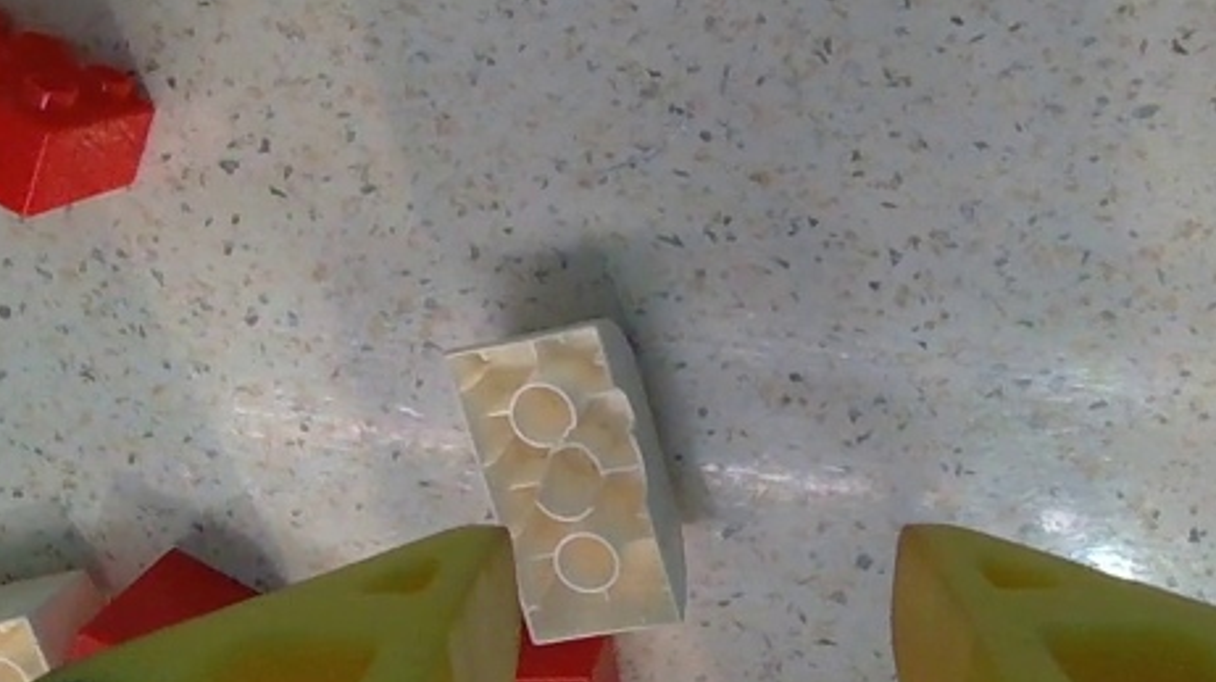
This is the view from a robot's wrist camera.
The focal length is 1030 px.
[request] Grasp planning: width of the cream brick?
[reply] roughly 1.4 inches
